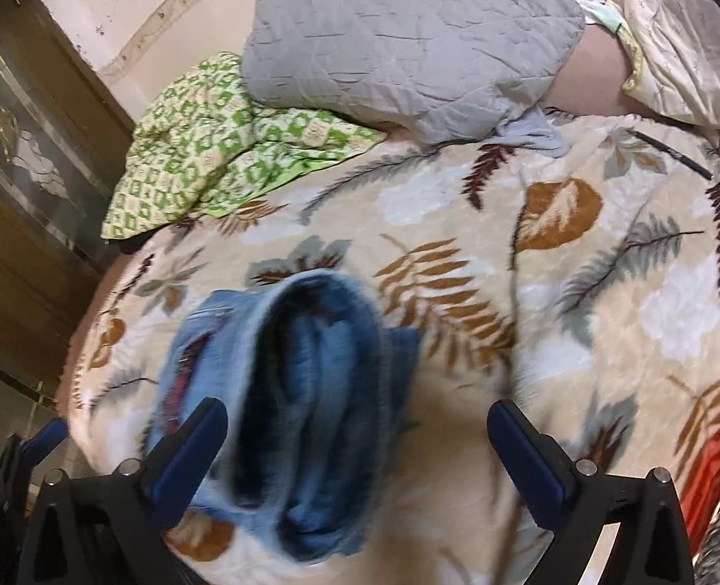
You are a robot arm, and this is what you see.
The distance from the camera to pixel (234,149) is 0.48 m.
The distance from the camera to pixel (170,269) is 0.48 m.
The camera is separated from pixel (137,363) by 0.37 m.
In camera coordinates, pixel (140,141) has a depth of 0.58 m.
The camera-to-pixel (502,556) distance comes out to 0.13 m.
